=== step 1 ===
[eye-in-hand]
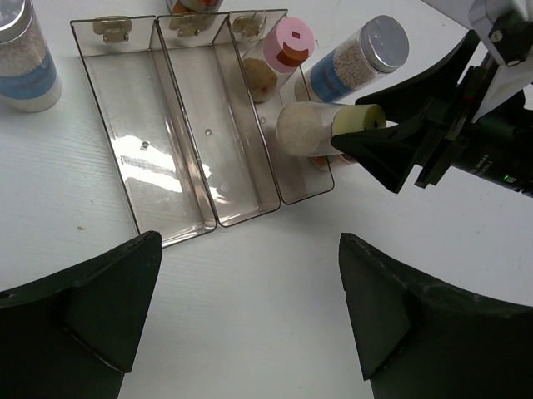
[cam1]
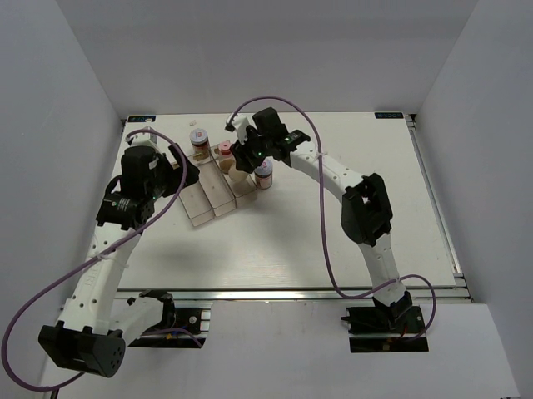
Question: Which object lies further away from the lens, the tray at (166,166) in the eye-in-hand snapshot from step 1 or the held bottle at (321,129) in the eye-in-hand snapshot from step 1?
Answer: The tray.

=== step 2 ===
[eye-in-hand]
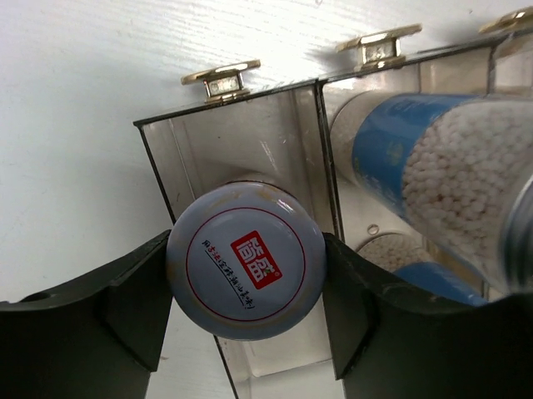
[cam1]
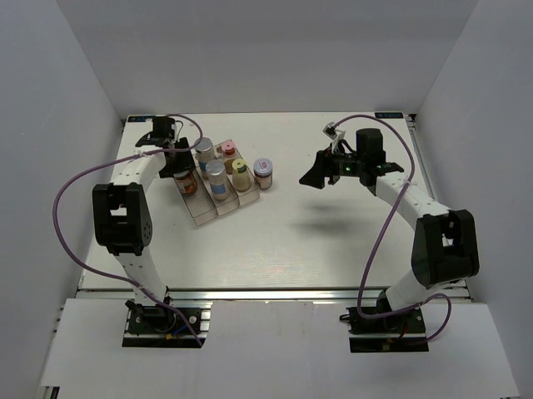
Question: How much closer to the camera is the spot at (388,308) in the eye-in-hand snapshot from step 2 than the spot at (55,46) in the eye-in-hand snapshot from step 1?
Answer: 27.6 cm.

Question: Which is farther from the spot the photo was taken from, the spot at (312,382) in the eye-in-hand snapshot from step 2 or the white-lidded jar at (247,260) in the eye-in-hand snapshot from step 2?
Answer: The spot at (312,382) in the eye-in-hand snapshot from step 2.

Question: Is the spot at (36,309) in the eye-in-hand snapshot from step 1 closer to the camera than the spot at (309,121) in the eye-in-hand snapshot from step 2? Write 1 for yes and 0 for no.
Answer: 1

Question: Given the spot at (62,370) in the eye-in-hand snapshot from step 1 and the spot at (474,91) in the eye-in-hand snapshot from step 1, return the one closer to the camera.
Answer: The spot at (62,370) in the eye-in-hand snapshot from step 1.

